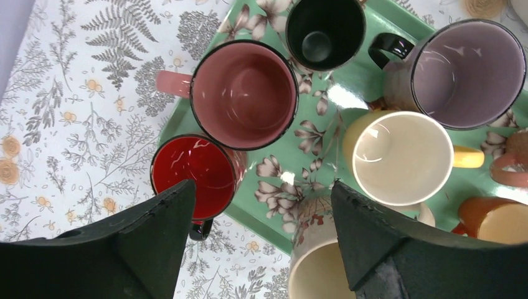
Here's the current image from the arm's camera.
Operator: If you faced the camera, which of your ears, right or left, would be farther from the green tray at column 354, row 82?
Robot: right
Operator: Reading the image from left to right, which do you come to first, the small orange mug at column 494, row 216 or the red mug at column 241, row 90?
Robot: the red mug
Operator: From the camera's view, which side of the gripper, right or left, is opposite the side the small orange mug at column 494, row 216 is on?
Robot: left
